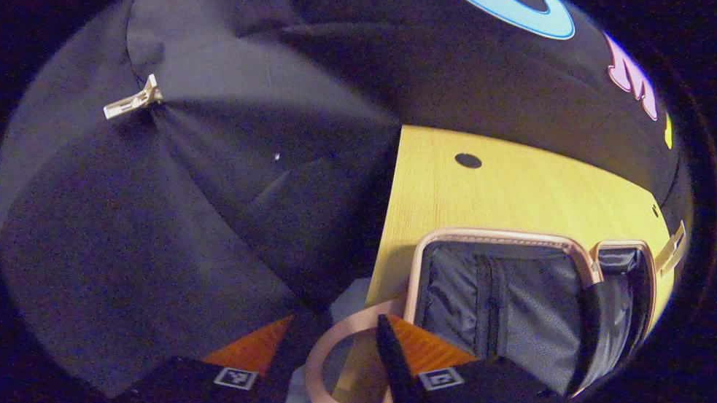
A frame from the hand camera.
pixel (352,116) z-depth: 47.0 cm
